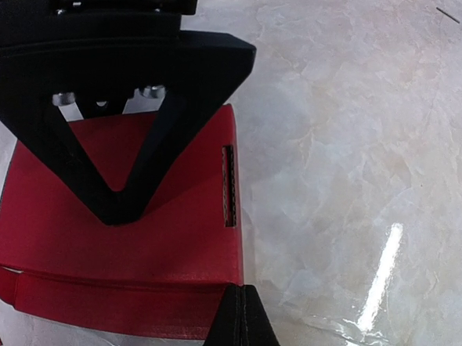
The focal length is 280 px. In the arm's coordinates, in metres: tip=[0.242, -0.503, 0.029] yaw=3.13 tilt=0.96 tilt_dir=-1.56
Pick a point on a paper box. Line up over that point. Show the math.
Paper box: pixel (184, 228)
Spot straight below the gripper: (241, 295)
Error right in the image ~ -0.019 m
Error up in the image ~ 0.025 m
Image right, in the arm's axes = (cos(yaw), sin(yaw)) = (cos(3.13), sin(3.13)) = (-1.000, 0.012)
Image up, in the arm's axes = (-sin(yaw), cos(yaw)) = (-0.012, -1.000)
Move = error right * image right + error up * image up = -0.019 * (-1.000, 0.012) + 0.025 * (-0.012, -1.000) = (0.019, -0.025) m
New position = tip + move = (0.242, -0.503) + (0.019, -0.025) = (0.261, -0.528) m
Distance to move = sqrt(0.019**2 + (-0.025)**2) = 0.031 m
Lined up already (within 0.02 m)? 0.031 >= 0.02, so no
